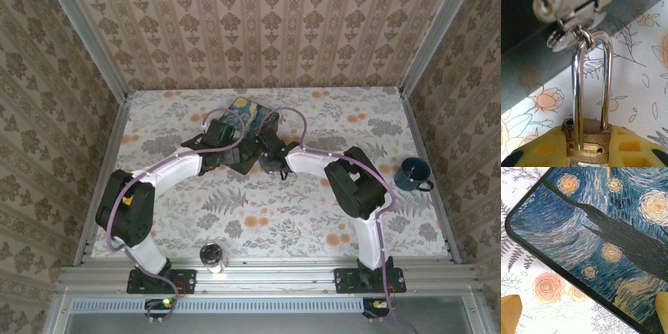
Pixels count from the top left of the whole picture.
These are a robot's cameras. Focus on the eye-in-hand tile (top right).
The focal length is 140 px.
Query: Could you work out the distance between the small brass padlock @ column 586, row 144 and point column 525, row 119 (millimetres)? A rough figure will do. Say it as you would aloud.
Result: forty-eight millimetres
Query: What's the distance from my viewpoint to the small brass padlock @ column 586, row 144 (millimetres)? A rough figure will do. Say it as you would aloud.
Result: seventy-seven millimetres
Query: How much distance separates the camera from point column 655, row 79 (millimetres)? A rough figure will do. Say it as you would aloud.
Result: one hundred nine millimetres
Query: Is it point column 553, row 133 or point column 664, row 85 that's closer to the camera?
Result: point column 553, row 133
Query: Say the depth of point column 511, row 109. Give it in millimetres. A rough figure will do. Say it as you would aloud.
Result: ninety-six millimetres
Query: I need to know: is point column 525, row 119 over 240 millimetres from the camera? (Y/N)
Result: N
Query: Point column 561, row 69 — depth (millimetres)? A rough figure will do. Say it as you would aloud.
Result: ninety-five millimetres
